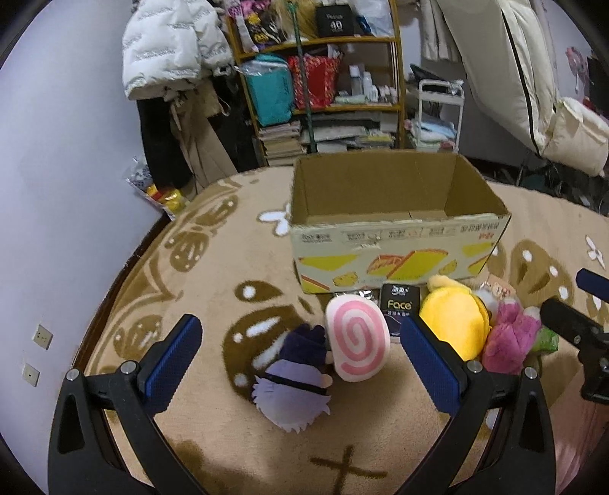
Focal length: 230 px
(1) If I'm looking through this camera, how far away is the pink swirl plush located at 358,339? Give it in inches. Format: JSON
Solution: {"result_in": 7.3}
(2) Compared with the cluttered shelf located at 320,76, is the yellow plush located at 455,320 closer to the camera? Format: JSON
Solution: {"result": true}
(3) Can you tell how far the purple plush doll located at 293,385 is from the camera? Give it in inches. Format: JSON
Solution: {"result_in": 6.9}
